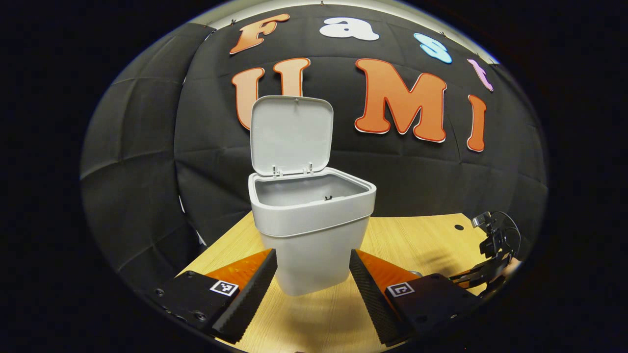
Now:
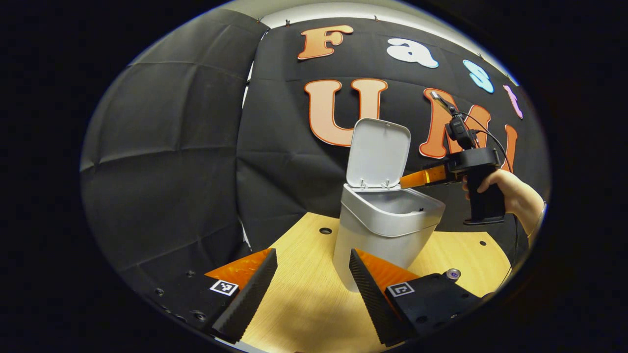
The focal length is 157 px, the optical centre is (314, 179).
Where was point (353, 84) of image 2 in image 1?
[275, 67]
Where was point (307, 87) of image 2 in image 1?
[234, 79]
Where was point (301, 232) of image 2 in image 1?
[242, 231]
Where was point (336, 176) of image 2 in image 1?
hidden
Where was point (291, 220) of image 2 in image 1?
[236, 218]
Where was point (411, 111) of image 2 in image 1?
[342, 85]
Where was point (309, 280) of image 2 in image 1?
hidden
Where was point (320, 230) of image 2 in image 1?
hidden
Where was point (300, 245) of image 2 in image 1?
[238, 244]
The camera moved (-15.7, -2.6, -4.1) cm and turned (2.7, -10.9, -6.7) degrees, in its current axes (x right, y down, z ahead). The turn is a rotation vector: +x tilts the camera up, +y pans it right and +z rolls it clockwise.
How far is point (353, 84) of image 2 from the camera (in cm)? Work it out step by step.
Same point in image 1: (275, 67)
Lens distortion: too large to triangulate
Depth ≈ 49.9 cm
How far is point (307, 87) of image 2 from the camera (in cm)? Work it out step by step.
Same point in image 1: (234, 79)
Lens distortion: too large to triangulate
Depth ≈ 57.4 cm
